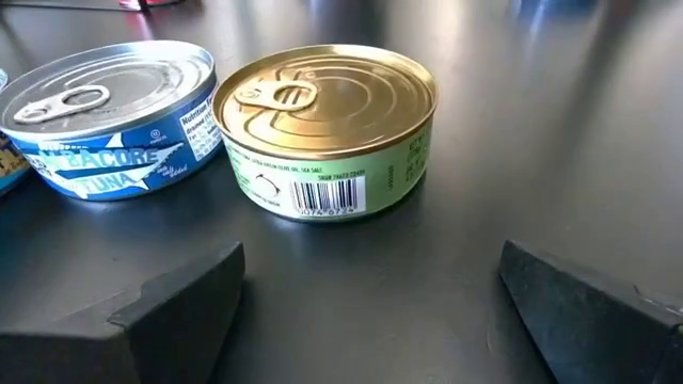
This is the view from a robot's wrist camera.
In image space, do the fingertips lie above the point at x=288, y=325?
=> Yes
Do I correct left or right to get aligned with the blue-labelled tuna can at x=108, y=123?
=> left
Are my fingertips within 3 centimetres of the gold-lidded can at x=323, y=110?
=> No
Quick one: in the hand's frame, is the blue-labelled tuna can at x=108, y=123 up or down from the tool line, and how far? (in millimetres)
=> up: 37
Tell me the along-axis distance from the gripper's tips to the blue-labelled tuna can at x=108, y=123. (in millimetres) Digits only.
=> 32
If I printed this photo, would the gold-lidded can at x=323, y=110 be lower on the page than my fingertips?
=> No
